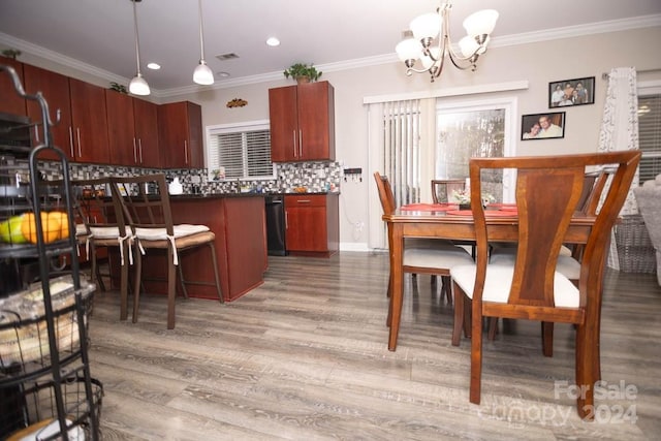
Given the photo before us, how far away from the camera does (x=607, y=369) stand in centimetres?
144

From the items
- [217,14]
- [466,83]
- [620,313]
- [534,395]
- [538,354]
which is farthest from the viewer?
[466,83]

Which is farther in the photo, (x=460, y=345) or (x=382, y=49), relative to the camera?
(x=382, y=49)

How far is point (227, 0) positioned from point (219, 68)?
1.67 meters

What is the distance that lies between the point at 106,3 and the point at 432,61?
3.06m

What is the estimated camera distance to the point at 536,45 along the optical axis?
141 inches

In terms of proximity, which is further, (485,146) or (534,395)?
(485,146)

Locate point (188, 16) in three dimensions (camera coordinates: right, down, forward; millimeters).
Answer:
(-1464, -2107, 3051)

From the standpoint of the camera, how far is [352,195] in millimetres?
4430

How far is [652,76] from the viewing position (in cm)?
331

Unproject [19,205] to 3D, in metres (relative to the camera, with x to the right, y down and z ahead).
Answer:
(-0.89, -0.04, 0.85)

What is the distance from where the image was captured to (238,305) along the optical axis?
7.75 ft

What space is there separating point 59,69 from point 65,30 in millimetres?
894

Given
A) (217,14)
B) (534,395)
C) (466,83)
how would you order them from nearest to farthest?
(534,395) → (217,14) → (466,83)

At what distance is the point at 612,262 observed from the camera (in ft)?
10.6

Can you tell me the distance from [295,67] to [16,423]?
13.9 ft

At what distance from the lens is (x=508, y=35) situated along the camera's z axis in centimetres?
360

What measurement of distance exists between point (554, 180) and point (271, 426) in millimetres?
1362

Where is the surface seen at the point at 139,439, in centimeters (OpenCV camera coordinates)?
(-71, 81, 110)

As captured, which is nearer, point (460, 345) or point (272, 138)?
point (460, 345)

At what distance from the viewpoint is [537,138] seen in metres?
3.66

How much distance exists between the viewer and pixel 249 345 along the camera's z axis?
1.74m

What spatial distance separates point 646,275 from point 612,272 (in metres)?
0.24
